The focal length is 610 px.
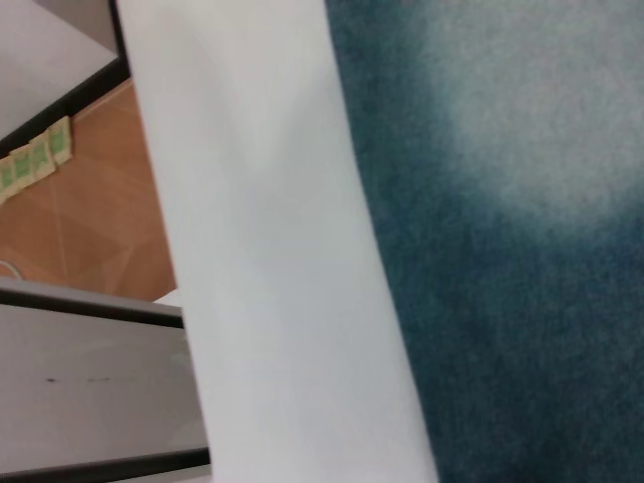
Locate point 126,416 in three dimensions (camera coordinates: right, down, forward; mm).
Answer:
(-177, 152, 538)

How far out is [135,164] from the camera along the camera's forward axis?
130.7 cm

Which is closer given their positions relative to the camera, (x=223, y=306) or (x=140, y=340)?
(x=223, y=306)

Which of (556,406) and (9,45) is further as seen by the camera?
(9,45)

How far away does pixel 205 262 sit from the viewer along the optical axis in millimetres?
276

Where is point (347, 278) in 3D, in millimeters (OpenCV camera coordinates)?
(8, 14, 246)

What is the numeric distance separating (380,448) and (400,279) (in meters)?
0.06

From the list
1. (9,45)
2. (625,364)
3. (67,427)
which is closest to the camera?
(625,364)

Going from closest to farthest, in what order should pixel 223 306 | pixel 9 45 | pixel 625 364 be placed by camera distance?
pixel 625 364 < pixel 223 306 < pixel 9 45

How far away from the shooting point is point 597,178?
0.22 meters

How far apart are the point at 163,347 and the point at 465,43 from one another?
479mm

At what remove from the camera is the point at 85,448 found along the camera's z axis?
48.3 cm

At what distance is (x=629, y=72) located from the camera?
0.719 ft

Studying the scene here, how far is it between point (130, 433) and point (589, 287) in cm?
44.0

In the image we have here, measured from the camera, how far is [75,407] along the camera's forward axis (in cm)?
49.4

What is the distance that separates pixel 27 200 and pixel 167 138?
51.02 inches

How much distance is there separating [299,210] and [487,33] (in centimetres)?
10.4

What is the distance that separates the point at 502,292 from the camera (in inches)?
8.80

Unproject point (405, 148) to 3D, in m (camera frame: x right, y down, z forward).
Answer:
(0.031, -0.039, 0.250)

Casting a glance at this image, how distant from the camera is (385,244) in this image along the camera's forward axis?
24.4 centimetres

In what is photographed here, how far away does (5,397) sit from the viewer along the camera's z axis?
0.44 meters

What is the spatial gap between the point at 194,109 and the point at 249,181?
0.171 ft

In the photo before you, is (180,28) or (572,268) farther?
(180,28)
